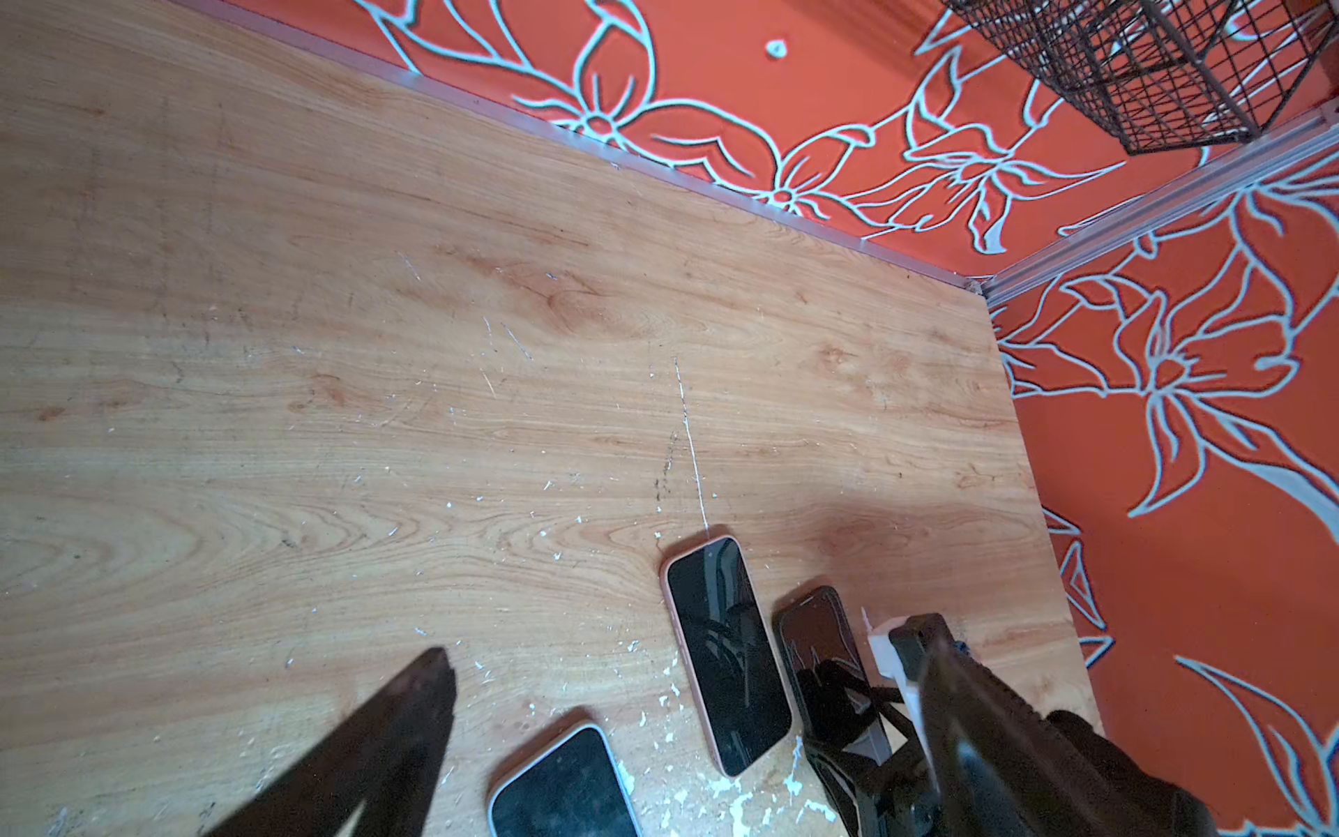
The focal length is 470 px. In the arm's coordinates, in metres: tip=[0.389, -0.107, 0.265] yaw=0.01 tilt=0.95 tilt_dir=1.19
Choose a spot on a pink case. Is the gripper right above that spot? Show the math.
Pink case: pixel (724, 653)
Going straight down, the gripper lands at: (490, 629)
Error right in the picture ≈ 0.170 m
Error up in the picture ≈ -0.019 m
Picture right, in the arm's axes = (cos(yaw), sin(yaw)) = (cos(0.01), sin(0.01)) = (1.000, 0.010)
Picture up, in the arm's axes = (-sin(yaw), cos(yaw)) = (-0.010, 1.000)
Move = error right × picture right + error up × picture up = 0.170 × (1.000, 0.010) + (-0.019) × (-0.010, 1.000) = (0.170, -0.017) m
New position = tip + move = (0.389, -0.107) + (0.170, -0.017) = (0.559, -0.124) m
Length of the move = √(0.170² + (-0.017)²) = 0.171 m
Lined up (within 0.02 m)? 0.171 ≥ 0.02, so no
